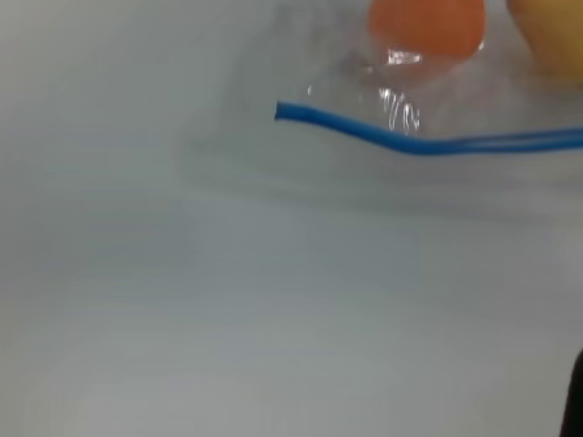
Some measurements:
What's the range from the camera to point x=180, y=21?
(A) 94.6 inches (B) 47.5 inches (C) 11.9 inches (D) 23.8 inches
D
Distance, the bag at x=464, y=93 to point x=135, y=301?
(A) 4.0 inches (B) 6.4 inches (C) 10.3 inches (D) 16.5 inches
C
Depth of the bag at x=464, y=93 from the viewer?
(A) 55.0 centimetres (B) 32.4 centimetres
A
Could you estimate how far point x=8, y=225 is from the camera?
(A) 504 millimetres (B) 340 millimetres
A
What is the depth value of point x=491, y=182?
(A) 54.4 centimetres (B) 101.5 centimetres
A
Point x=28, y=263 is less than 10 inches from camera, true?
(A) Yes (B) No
B
